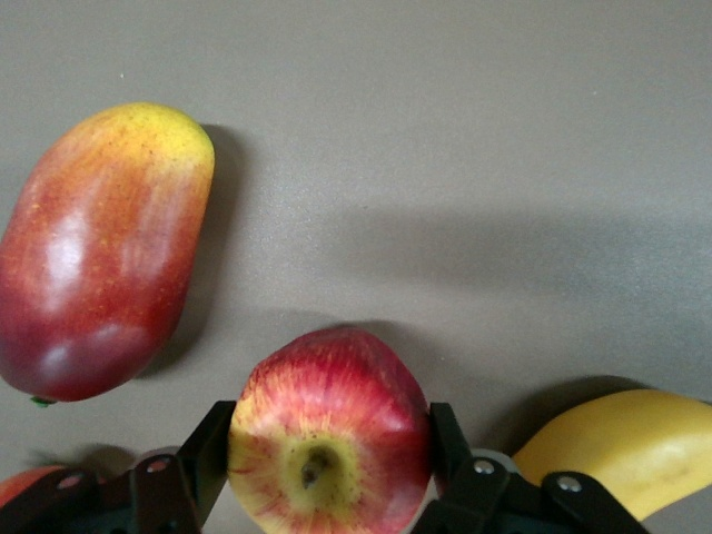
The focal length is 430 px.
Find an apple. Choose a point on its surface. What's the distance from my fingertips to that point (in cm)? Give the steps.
Where the fingertips would meet: pixel (332, 434), depth ≈ 16.4 cm
Apple: pixel (329, 438), depth ≈ 12.6 cm
Ahead = object depth - fingertip depth = 12.6 - 16.4 = -3.8 cm
Right of the fingertips ≈ 0.2 cm
Down from the fingertips ≈ -1.3 cm
Straight-line distance = √(ahead² + right² + down²) = √((-3.8)² + 0.2² + (-1.3)²) = 4.0 cm
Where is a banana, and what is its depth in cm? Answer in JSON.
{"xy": [641, 442], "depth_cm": 14.7}
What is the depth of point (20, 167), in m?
0.20
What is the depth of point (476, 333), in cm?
18.2
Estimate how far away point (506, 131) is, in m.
0.17
